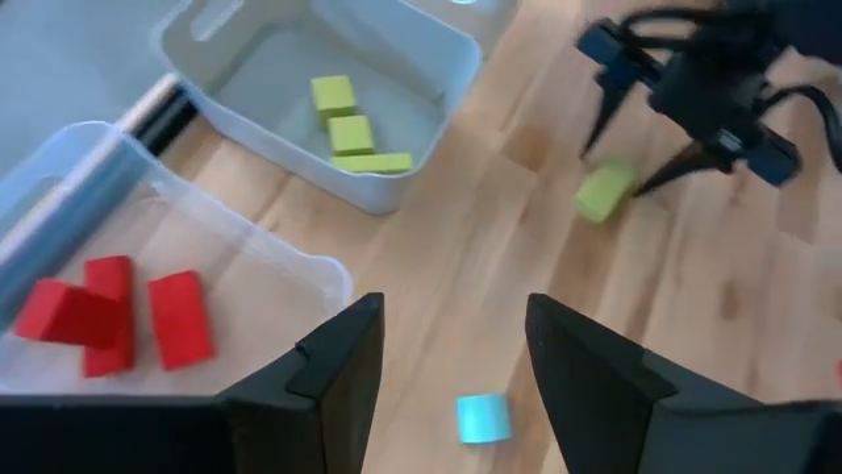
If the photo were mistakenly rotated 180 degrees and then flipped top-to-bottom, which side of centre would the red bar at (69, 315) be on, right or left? right
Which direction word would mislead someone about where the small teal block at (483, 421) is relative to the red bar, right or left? left
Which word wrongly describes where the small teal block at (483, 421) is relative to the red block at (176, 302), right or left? left
